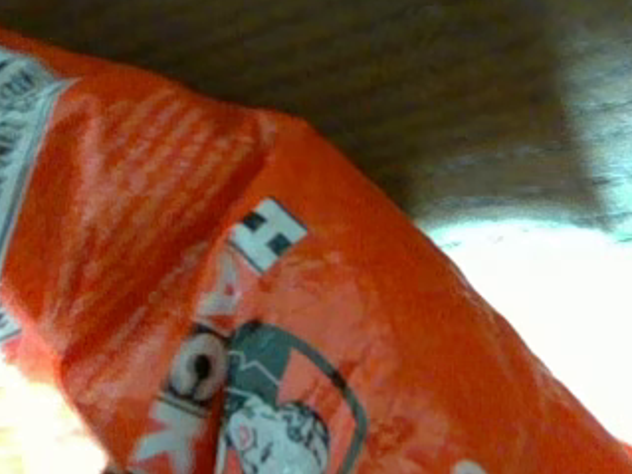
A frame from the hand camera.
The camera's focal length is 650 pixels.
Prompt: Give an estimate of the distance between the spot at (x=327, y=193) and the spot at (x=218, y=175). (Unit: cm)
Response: roughly 1.2 cm

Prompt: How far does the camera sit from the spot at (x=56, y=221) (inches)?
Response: Looks like 2.6 in.

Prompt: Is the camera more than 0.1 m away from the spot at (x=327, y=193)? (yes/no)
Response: no

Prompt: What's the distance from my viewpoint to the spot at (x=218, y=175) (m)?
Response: The camera is 0.070 m from the spot at (x=218, y=175).

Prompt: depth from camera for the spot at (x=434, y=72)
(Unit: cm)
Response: Around 8.3 cm.

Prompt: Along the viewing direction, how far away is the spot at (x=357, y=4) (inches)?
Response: It's roughly 3.1 in from the lens.

